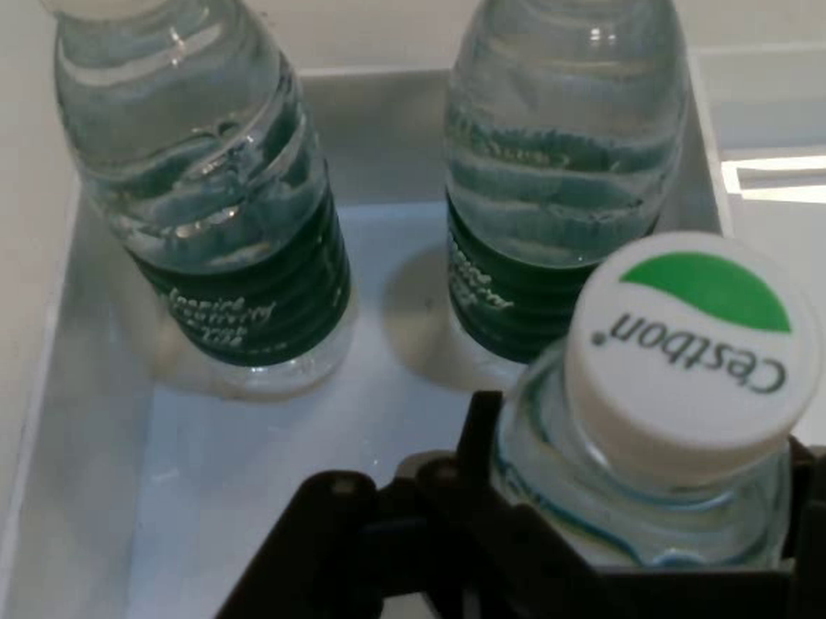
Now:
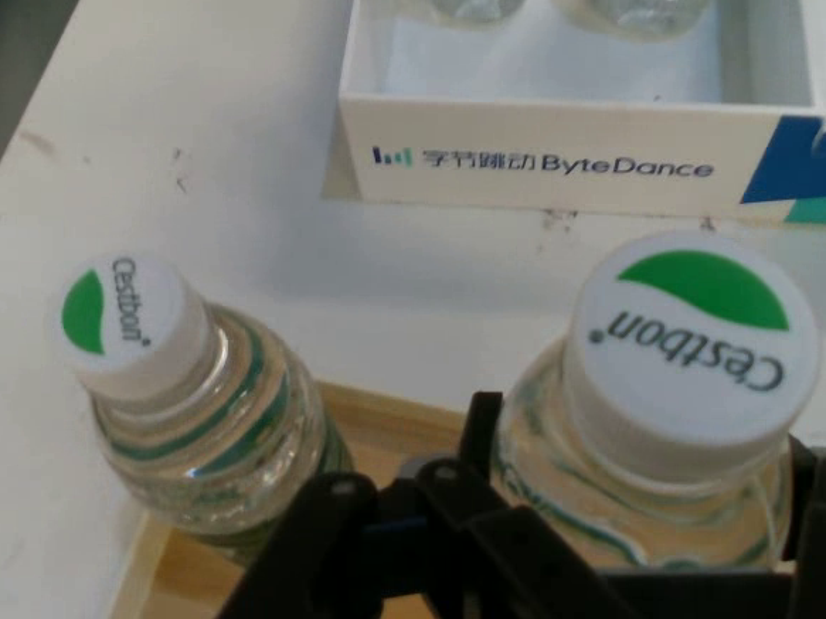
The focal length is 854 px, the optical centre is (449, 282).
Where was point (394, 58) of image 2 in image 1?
[150, 469]
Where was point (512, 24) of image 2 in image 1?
[329, 388]
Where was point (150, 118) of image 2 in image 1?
out of view
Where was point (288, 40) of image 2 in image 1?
out of view
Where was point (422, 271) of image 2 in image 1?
out of view
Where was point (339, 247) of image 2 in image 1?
out of view
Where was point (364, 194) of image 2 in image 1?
out of view
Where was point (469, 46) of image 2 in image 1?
[266, 433]
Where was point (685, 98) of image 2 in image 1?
hidden
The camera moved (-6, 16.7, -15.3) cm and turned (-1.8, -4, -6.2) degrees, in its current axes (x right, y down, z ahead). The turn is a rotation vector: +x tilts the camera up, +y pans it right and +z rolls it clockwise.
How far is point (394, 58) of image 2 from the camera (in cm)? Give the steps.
Match in image 1: (150, 469)
Lens distortion: small
Without the rotation = (150, 469) rotated by (1.8, 4, 6.2) degrees = (200, 408)
Disparity in y = 408 - 58 = 350 px
Pixels from centre = 408 - 282 = 126 px
Depth = (focal length * move down - pixels from centre * move ahead) / disparity = (854 * 16.7 - 126 * (-15.3)) / 350 = (14261.8 - (-1927.8)) / 350 = 16189.6 / 350 = 46.3 cm
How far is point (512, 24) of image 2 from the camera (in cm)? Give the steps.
Match in image 1: (329, 388)
Lens distortion: small
Without the rotation = (329, 388) rotated by (1.8, 4, 6.2) degrees = (380, 350)
Disparity in y = 350 - 24 = 326 px
Pixels from centre = 350 - 282 = 68 px
Depth = (focal length * move down - pixels from centre * move ahead) / disparity = (854 * 16.7 - 68 * (-15.3)) / 326 = (14261.8 - (-1040.4)) / 326 = 15302.2 / 326 = 46.9 cm
